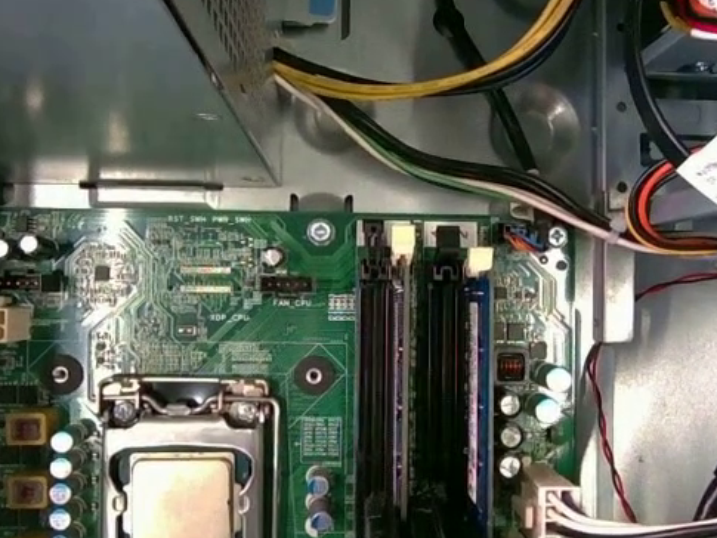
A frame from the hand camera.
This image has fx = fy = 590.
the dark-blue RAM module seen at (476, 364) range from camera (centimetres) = 16
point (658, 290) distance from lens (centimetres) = 20
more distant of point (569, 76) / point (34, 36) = point (569, 76)
